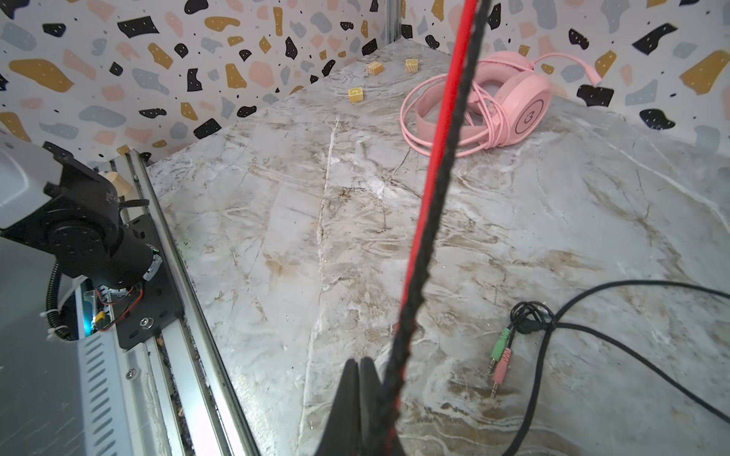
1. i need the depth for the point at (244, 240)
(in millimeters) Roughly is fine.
378 millimeters.
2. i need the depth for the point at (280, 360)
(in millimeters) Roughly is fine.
283 millimeters.
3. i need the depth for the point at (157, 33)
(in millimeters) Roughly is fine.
469 millimeters.
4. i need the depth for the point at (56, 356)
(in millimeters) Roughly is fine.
306 millimeters.
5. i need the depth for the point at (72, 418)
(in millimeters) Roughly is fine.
268 millimeters.
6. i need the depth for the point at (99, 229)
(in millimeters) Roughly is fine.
272 millimeters.
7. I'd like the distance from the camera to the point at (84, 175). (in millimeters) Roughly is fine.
274 millimeters.
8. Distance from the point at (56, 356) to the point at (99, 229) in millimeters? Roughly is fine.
170 millimeters.
